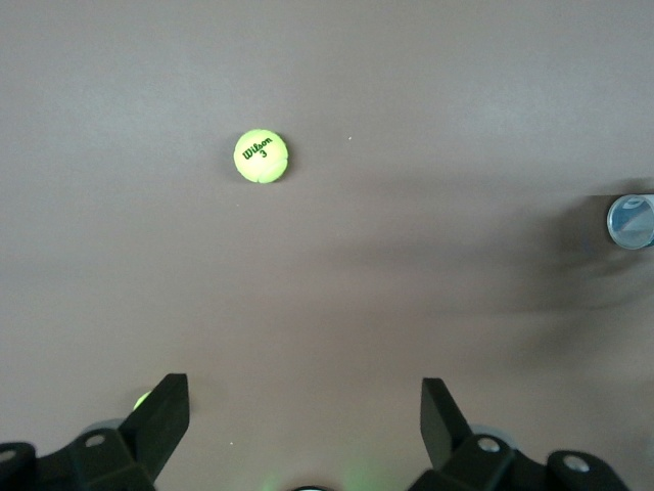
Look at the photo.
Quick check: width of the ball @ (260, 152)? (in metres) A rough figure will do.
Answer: 0.07 metres.
